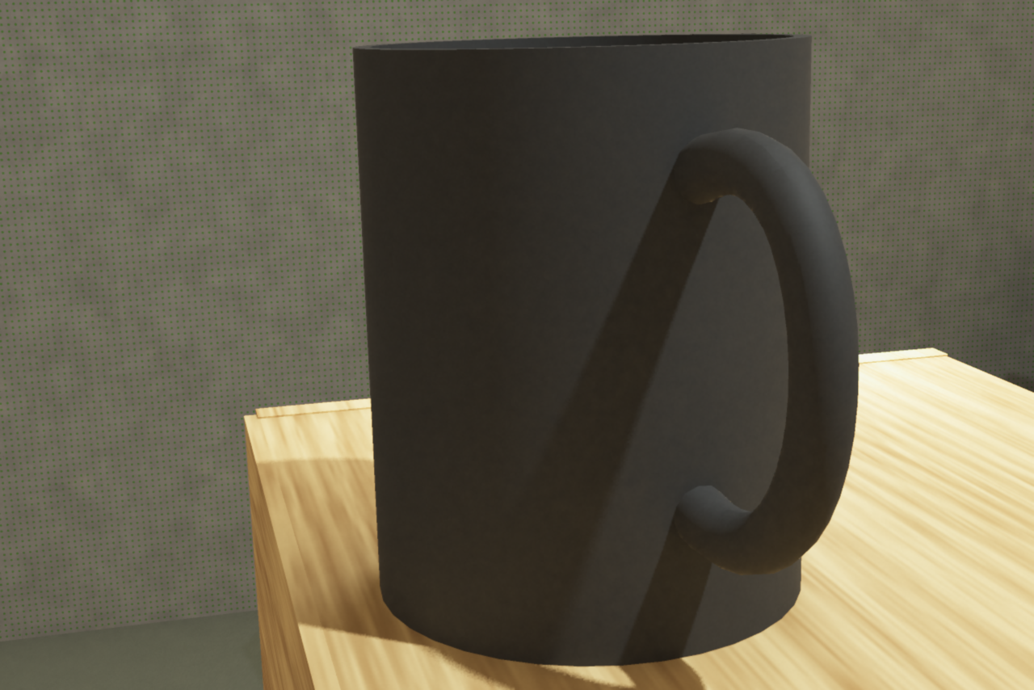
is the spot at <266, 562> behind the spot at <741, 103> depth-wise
Yep.
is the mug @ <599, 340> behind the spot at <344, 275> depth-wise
Nope.
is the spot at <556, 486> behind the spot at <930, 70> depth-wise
Nope.
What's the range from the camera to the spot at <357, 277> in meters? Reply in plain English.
Looking through the camera, the spot at <357, 277> is about 2.76 m away.
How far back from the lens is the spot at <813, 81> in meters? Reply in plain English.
In camera coordinates, the spot at <813, 81> has a depth of 2.91 m.
